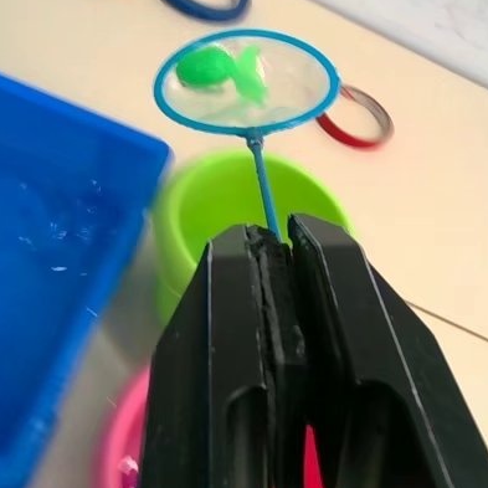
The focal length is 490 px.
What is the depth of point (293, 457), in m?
0.067
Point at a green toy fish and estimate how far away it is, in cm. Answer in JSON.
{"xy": [206, 67], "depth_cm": 19.3}
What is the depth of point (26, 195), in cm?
30.9
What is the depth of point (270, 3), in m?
0.559
